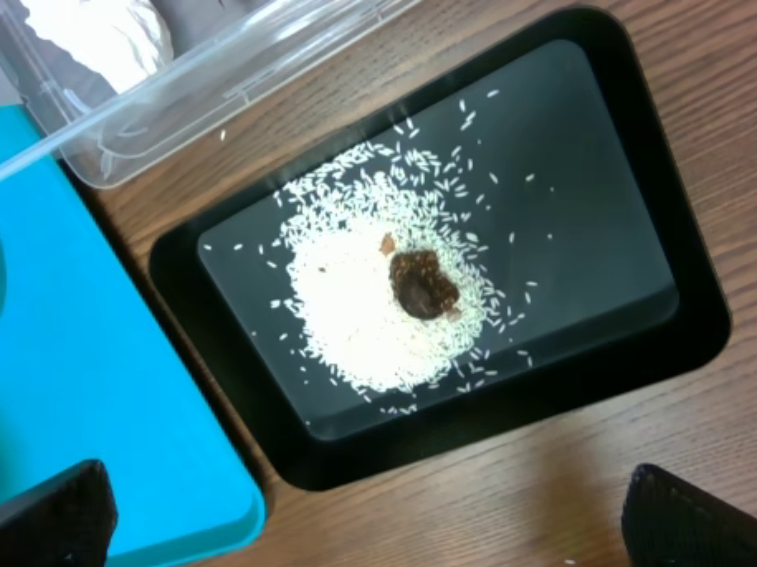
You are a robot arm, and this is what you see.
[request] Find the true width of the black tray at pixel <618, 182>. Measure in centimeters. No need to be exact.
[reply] ~20 centimeters
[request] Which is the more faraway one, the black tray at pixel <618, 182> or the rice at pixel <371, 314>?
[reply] The rice
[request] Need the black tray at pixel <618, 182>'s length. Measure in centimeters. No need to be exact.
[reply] ~29 centimeters
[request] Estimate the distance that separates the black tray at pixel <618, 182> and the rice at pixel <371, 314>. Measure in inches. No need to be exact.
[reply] ~6 inches
